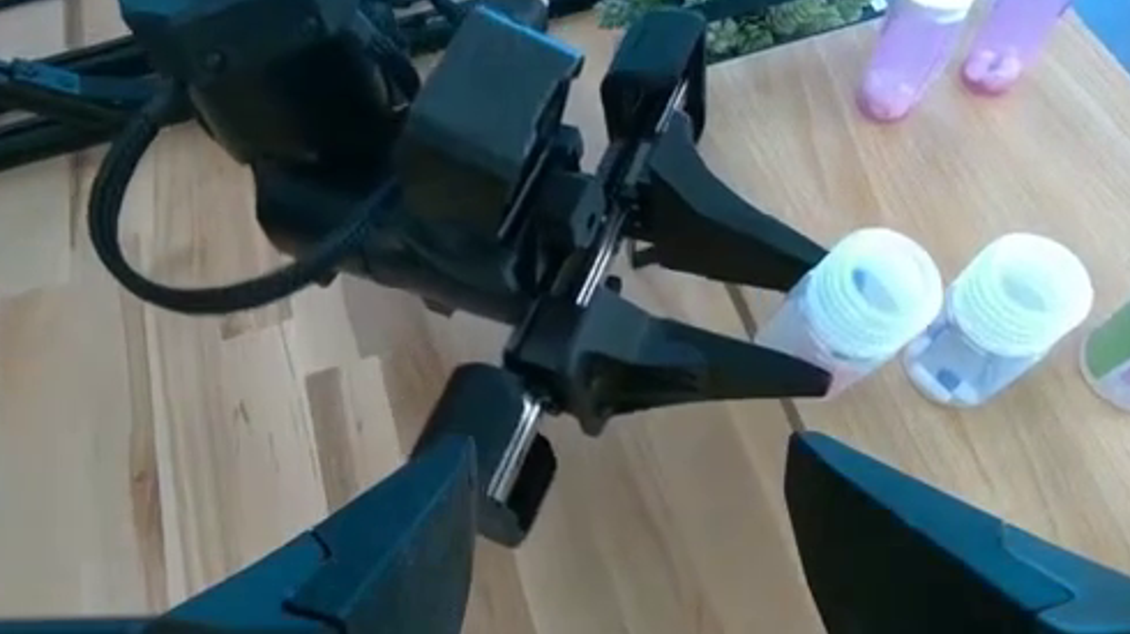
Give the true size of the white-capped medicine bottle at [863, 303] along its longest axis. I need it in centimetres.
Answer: ~4.6 centimeters
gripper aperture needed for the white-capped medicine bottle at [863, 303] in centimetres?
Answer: ~3.2 centimeters
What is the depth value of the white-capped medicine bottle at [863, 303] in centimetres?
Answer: ~21.1 centimeters
